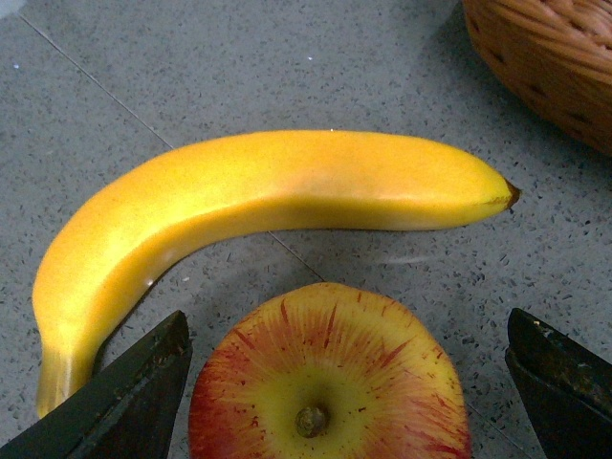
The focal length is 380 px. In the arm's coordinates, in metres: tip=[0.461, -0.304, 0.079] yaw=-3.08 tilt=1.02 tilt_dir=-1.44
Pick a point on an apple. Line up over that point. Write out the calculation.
Apple: pixel (330, 372)
Spot straight below the gripper: (339, 315)
Offset right in the image: about -0.002 m
Offset up in the image: about -0.016 m
Image right, in the arm's axes = (cos(yaw), sin(yaw)) = (cos(-3.08), sin(-3.08)) = (-0.998, -0.062)
Image up, in the arm's axes = (-sin(yaw), cos(yaw)) = (0.062, -0.998)
Move = offset right * image right + offset up * image up = -0.002 * (-0.998, -0.062) + (-0.016) * (0.062, -0.998) = (0.001, 0.016) m
Goal = tip + move = (0.461, -0.304) + (0.001, 0.016) = (0.462, -0.288) m
Length of the move = sqrt(0.001^2 + 0.016^2) = 0.016 m
Lined up before the move (within 0.02 m)? 0.016 < 0.02, so yes
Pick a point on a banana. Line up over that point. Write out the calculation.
Banana: pixel (205, 193)
Spot straight below the gripper: (339, 315)
Offset right in the image: about -0.047 m
Offset up in the image: about 0.049 m
Image right, in the arm's axes = (cos(yaw), sin(yaw)) = (cos(-3.08), sin(-3.08)) = (-0.998, -0.062)
Image up, in the arm's axes = (-sin(yaw), cos(yaw)) = (0.062, -0.998)
Move = offset right * image right + offset up * image up = -0.047 * (-0.998, -0.062) + 0.049 * (0.062, -0.998) = (0.050, -0.046) m
Goal = tip + move = (0.461, -0.304) + (0.050, -0.046) = (0.511, -0.350) m
Length of the move = sqrt(0.050^2 + (-0.046)^2) = 0.068 m
Lined up before the move (within 0.02 m)? 0.068 >= 0.02, so no
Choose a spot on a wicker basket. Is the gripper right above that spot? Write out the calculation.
Wicker basket: pixel (547, 48)
Spot straight below the gripper: (339, 315)
Offset right in the image: about 0.075 m
Offset up in the image: about 0.093 m
Image right, in the arm's axes = (cos(yaw), sin(yaw)) = (cos(-3.08), sin(-3.08)) = (-0.998, -0.062)
Image up, in the arm's axes = (-sin(yaw), cos(yaw)) = (0.062, -0.998)
Move = offset right * image right + offset up * image up = 0.075 * (-0.998, -0.062) + 0.093 * (0.062, -0.998) = (-0.069, -0.097) m
Goal = tip + move = (0.461, -0.304) + (-0.069, -0.097) = (0.392, -0.401) m
Length of the move = sqrt((-0.069)^2 + (-0.097)^2) = 0.119 m
Lined up (within 0.02 m)? 0.119 >= 0.02, so no
